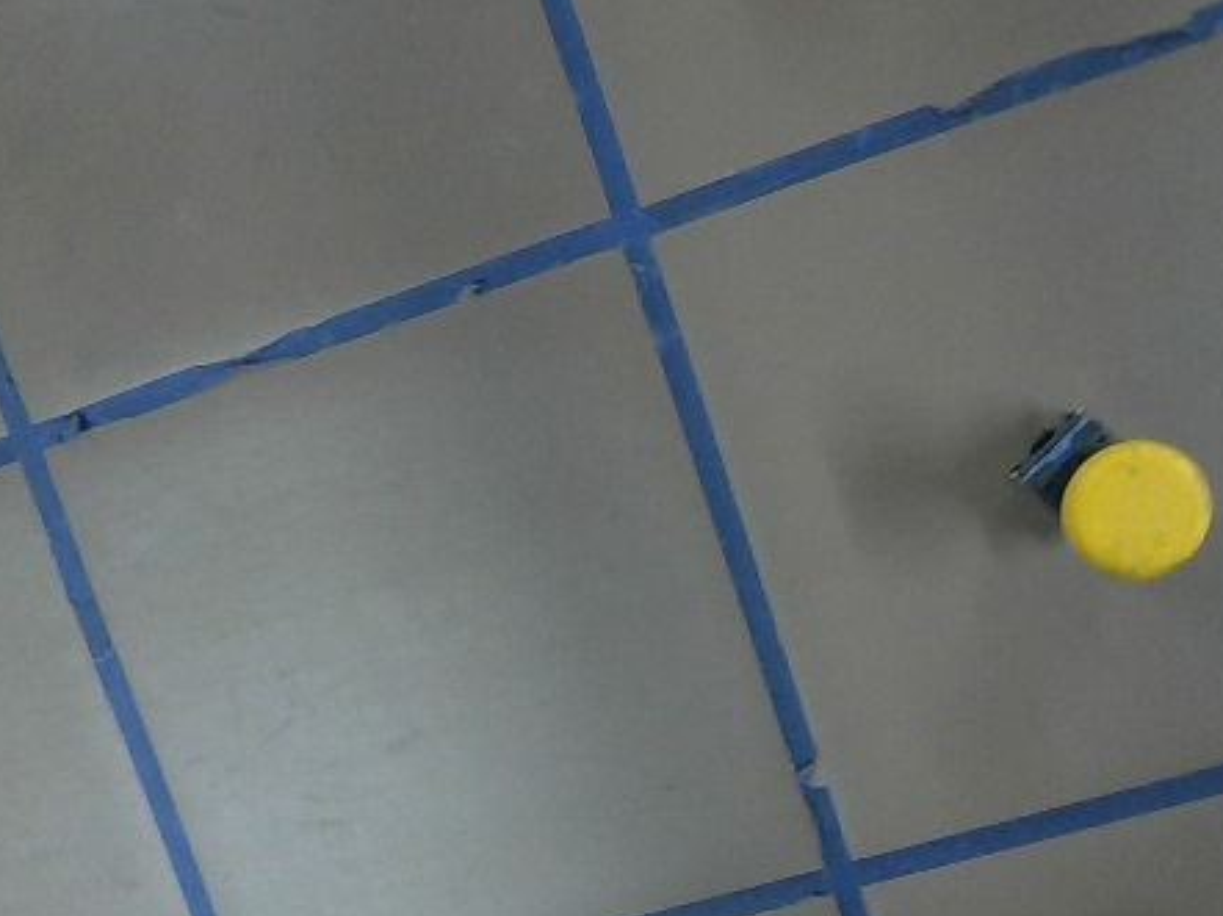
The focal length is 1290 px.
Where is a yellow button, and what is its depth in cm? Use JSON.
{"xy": [1138, 507], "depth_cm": 34.8}
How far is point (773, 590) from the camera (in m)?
0.444
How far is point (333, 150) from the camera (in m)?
0.443
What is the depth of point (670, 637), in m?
0.452
